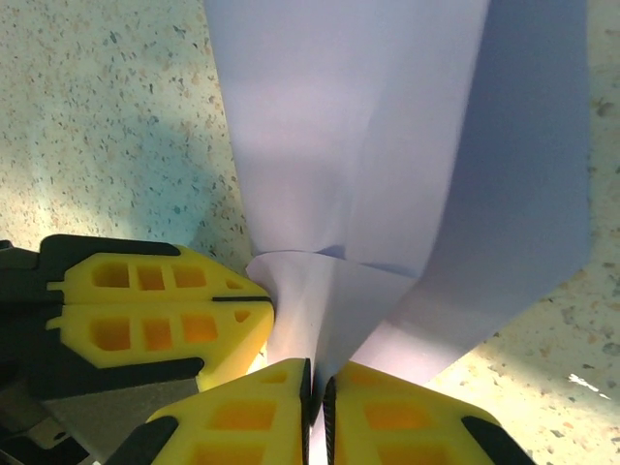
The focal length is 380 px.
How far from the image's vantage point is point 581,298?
0.09 meters

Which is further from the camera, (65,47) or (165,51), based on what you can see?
(65,47)

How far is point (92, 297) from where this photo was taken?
0.10 metres

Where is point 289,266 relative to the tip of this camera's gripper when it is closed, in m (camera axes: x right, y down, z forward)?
(-0.009, -0.024, 0.035)

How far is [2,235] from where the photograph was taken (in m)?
0.27

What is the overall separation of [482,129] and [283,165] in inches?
2.35

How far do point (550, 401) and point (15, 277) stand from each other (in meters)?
0.14

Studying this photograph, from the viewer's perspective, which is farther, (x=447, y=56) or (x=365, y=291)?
(x=365, y=291)

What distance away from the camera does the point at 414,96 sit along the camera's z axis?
0.313ft

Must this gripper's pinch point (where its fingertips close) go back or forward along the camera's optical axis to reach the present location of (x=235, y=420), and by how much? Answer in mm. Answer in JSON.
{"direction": "back", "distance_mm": 23}

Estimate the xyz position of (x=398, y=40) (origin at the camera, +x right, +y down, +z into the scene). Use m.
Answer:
(0.022, -0.049, 0.094)

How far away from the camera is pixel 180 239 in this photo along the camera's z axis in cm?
15.9

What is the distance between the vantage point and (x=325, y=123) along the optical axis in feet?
0.36

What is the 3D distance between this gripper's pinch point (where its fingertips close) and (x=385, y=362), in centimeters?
3.1

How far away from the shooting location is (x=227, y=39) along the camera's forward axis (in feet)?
0.40

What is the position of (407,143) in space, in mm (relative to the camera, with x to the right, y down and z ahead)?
(25, -24, 99)

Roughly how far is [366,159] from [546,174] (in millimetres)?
44

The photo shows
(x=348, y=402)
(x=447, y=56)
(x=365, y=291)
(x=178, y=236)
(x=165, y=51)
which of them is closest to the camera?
(x=348, y=402)

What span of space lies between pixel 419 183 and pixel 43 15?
0.20 metres

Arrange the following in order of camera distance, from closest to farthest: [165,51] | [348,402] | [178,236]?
[348,402] → [165,51] → [178,236]

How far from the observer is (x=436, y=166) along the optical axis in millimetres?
96

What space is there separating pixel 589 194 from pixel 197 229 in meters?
0.13

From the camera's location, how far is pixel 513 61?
0.08m

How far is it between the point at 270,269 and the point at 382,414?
0.07 m

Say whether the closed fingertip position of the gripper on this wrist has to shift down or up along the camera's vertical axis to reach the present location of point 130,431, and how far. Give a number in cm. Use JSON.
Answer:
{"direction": "down", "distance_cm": 1.8}

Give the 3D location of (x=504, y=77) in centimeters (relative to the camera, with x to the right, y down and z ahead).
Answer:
(4.3, -3.5, 8.4)

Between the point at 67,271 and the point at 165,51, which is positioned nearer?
the point at 67,271
